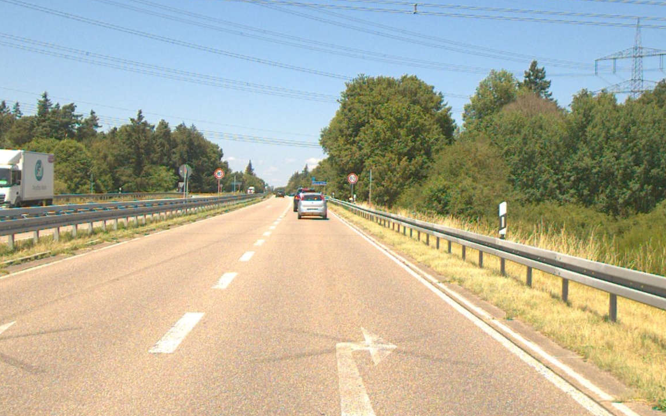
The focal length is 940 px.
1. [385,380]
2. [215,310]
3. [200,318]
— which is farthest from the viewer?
[215,310]

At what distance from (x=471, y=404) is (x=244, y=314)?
17.4 feet

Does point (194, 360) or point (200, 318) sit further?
point (200, 318)

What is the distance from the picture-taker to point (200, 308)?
1248 cm

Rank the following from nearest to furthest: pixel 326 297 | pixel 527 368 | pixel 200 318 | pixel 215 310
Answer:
pixel 527 368 → pixel 200 318 → pixel 215 310 → pixel 326 297

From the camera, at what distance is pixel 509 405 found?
22.6ft

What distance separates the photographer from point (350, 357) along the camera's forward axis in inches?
350

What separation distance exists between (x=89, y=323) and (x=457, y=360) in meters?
4.52

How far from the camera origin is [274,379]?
7.81 metres

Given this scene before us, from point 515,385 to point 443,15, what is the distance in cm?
4166

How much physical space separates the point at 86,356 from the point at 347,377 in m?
2.58

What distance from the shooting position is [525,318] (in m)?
11.7

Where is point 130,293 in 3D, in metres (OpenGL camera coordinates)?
(-3.07, -1.23, -14.18)

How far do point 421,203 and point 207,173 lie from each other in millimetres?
30543

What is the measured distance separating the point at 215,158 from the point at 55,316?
6187 centimetres

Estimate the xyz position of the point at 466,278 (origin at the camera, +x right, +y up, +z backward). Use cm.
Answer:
(239, -120, -1678)

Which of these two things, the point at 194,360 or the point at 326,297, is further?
the point at 326,297

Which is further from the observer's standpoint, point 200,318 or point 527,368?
point 200,318

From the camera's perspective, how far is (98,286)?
15.2 metres

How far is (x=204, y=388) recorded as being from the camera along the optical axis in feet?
24.2

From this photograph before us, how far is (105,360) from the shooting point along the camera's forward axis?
28.0ft

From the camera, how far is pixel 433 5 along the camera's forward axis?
47.7 metres

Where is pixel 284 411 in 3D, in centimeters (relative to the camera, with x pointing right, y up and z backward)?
(-34, -137, -661)
